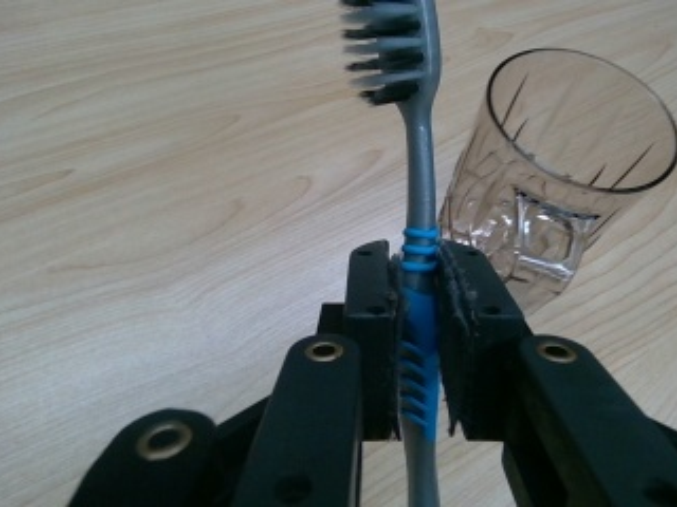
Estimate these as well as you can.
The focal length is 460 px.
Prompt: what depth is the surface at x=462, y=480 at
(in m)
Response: approx. 0.198 metres

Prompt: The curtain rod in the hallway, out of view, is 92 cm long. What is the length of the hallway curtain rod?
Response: The hallway curtain rod is 92 cm long.

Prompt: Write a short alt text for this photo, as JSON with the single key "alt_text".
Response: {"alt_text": "A black gripper holds a grey and blue toothbrush beside a clear glass on a light wooden surface."}

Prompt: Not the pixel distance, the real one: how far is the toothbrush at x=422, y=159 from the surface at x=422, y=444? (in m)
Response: approx. 0.065 metres

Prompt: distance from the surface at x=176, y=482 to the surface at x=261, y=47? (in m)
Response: approx. 0.325 metres

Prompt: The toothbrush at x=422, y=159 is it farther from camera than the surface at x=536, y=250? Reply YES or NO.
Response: NO

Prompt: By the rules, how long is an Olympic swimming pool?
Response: An Olympic swimming pool is 50 metres long.

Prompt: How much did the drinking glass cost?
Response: Can't tell from the photo.

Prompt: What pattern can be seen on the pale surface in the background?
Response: It has a wood-grain pattern of fine, gently curving lines.

